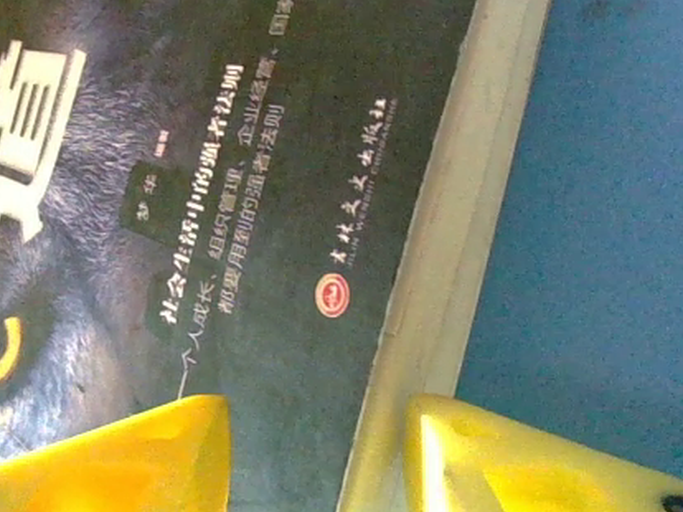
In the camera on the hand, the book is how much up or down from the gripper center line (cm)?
3.3 cm up
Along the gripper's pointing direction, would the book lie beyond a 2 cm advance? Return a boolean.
true
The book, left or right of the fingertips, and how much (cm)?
2.0 cm to the left
